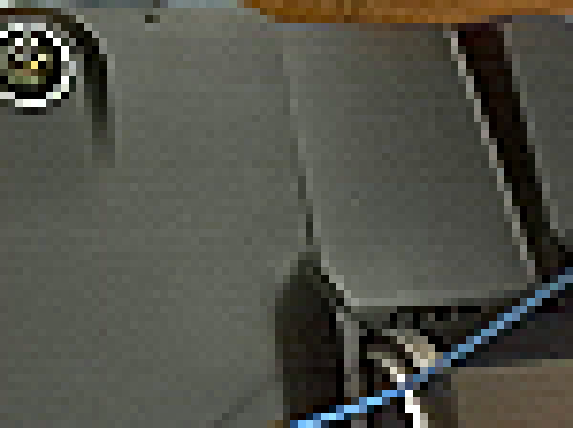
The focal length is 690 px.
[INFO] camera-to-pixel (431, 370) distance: 0.35 meters
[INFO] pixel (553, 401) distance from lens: 0.31 meters
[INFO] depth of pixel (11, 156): 0.41 meters
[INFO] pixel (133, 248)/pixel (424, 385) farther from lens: pixel (133, 248)
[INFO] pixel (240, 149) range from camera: 0.46 meters
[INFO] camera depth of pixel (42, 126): 0.42 meters
